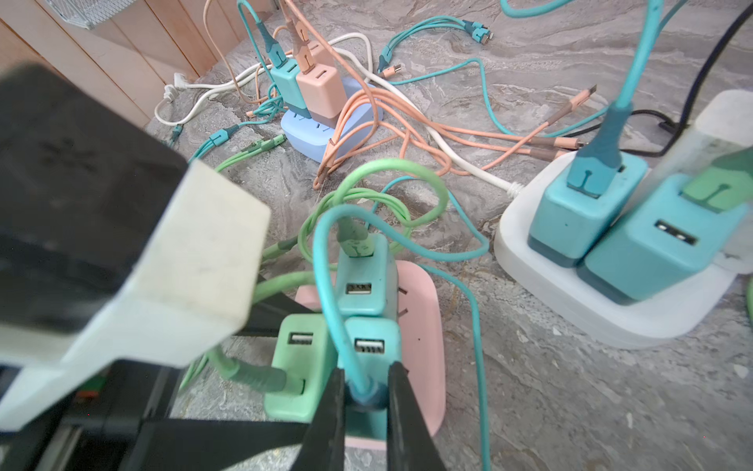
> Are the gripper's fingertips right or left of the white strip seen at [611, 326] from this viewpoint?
Left.
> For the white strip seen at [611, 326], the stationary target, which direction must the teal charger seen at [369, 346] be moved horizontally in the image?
Right.
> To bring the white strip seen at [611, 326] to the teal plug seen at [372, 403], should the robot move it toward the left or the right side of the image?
Left.
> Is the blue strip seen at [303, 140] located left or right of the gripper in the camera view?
Left.
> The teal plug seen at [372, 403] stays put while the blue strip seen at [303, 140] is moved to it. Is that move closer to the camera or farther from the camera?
Closer.
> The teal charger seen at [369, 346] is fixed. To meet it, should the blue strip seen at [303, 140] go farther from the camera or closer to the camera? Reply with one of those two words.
Closer.
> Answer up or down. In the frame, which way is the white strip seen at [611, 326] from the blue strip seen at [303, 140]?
Down.
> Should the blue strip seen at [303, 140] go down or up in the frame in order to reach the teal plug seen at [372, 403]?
Down.
